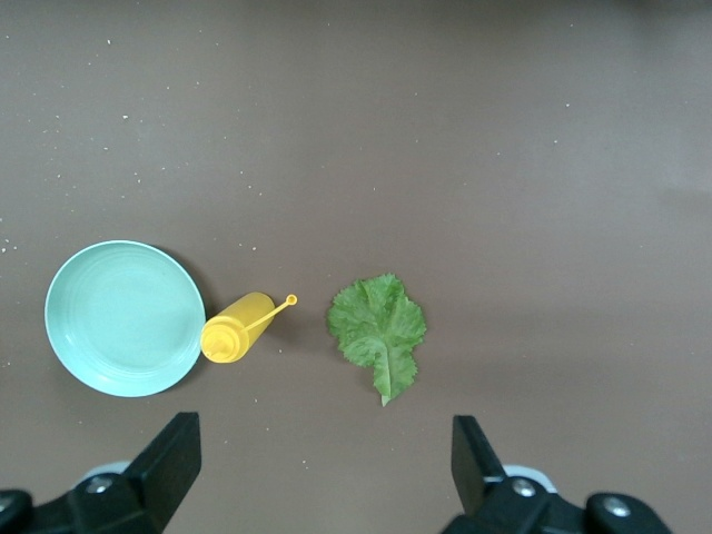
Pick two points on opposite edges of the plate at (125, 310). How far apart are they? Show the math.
True size ≈ 19.6 cm
Endpoints: (111, 394), (136, 243)
Apparent size = √((136 − 111)² + (394 − 243)²) = 153 px
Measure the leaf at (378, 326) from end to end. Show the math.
True size ≈ 14.4 cm
Endpoints: (348, 286), (414, 374)
Apparent size = √((414 − 348)² + (374 − 286)²) = 110 px
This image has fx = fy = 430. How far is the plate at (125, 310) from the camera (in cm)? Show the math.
Depth = focal length × true size / apparent size = 430 × 19.6 / 153 = 55.1 cm
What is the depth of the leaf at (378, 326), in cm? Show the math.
Depth = focal length × true size / apparent size = 430 × 14.4 / 110 = 56.3 cm
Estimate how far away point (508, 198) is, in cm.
54.0
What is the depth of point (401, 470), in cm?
58.4
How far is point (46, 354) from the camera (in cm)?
55.8
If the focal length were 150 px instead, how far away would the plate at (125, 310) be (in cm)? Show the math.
Depth = focal length × true size / apparent size = 150 × 19.6 / 153 = 19.2 cm
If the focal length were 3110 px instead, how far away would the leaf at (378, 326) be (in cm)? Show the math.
Depth = focal length × true size / apparent size = 3110 × 14.4 / 110 = 407.1 cm
